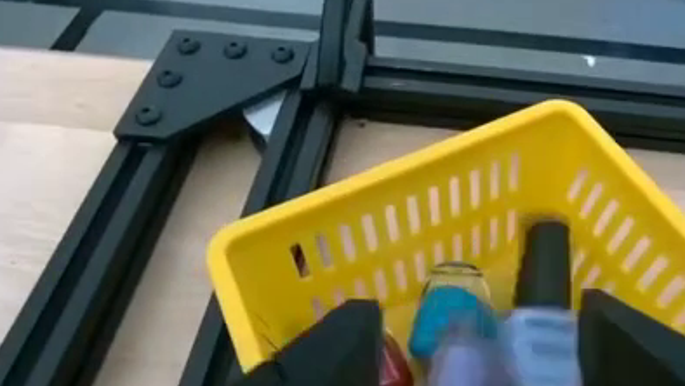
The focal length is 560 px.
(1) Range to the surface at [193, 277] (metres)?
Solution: About 0.207 metres.
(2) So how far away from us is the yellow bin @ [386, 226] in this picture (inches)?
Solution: About 6.4 inches.
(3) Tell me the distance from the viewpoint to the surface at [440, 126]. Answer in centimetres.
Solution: About 23.4 centimetres.
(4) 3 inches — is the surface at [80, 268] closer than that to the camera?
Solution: No.
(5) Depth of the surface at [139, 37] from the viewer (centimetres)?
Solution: About 170.4 centimetres.
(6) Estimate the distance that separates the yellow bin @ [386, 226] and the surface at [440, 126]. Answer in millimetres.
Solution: About 86 millimetres.
